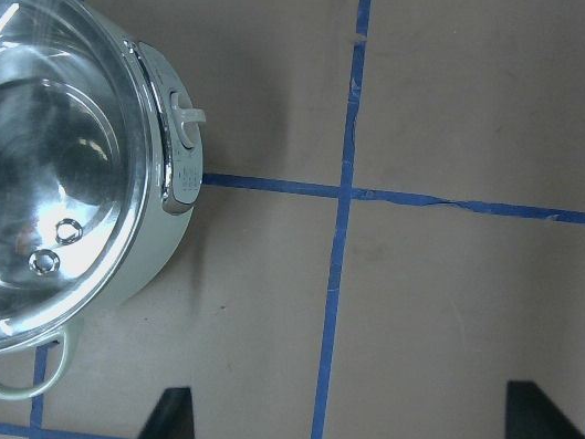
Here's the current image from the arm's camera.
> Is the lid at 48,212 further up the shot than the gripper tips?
Yes.
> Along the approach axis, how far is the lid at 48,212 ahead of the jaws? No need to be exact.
Roughly 24 cm ahead of the tips.
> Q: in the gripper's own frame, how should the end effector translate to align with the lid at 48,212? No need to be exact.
21 cm to the left and 3 cm up.
